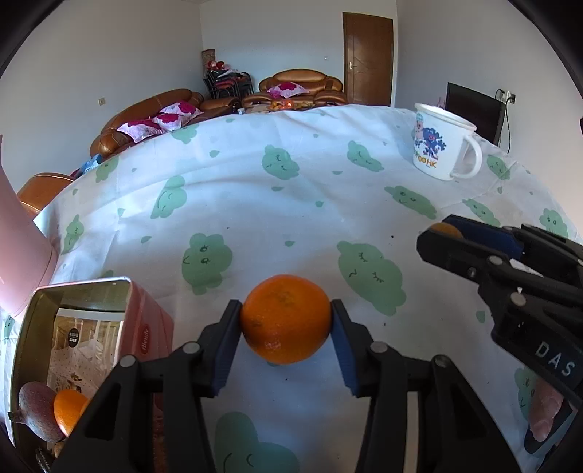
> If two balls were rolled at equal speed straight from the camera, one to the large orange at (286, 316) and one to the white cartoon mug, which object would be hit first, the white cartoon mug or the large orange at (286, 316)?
the large orange
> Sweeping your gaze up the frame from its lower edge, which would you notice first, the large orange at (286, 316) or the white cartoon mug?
the large orange
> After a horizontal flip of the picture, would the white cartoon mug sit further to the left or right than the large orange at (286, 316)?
left
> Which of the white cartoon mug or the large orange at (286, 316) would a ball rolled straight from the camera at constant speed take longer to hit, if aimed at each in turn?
the white cartoon mug
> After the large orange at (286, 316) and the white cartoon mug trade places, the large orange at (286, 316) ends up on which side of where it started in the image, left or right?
right
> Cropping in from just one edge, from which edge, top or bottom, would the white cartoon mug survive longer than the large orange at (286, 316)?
bottom
